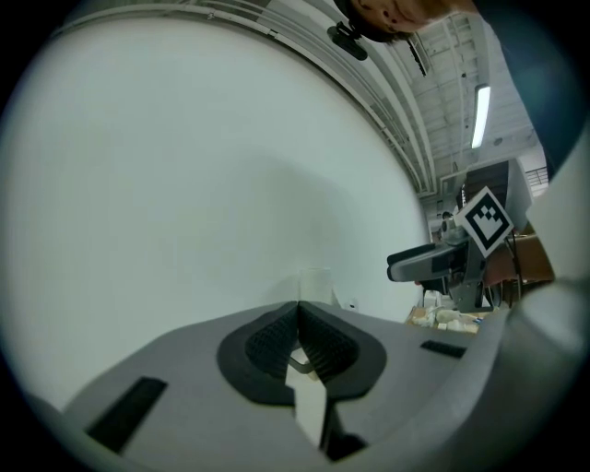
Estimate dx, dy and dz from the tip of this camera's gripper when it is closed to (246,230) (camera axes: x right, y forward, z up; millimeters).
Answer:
(-95, 128, 61)

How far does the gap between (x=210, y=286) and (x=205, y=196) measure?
0.145m

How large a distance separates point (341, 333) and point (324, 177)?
41.4 centimetres

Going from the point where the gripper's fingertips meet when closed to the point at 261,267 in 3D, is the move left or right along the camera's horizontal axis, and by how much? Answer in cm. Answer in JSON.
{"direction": "left", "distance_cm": 7.0}

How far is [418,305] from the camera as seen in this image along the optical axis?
1150 mm

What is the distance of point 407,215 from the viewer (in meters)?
1.180

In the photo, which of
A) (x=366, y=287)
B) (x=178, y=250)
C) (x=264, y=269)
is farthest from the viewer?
(x=366, y=287)

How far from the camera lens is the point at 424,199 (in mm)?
2855

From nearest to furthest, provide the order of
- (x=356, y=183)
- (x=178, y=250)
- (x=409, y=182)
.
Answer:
(x=178, y=250)
(x=356, y=183)
(x=409, y=182)

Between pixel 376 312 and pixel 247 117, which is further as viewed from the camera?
pixel 376 312

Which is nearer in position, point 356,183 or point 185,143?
point 185,143

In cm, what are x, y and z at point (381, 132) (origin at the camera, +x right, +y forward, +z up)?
(97.5, 123.3, 118.1)

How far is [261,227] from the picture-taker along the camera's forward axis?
25.6cm

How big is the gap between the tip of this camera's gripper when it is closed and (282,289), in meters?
0.164

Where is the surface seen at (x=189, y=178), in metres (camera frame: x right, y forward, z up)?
(-0.177, 0.189, 0.095)

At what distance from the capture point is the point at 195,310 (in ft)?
0.548

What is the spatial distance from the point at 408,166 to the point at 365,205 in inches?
79.59

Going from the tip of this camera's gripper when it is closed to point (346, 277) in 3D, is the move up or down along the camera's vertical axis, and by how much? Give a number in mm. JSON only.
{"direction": "down", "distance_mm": 73}

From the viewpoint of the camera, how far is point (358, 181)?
0.546 m

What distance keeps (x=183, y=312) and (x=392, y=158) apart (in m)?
1.941

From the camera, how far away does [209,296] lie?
18.4cm

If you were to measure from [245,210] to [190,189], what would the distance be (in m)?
0.101

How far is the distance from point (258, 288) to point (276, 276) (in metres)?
0.041

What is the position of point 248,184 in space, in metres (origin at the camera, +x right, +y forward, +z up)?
(-0.092, 0.253, 0.097)

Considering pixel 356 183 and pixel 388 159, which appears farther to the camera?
pixel 388 159

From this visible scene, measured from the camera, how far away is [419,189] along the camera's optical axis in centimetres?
219.6

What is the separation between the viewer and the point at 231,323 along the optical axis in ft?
0.225
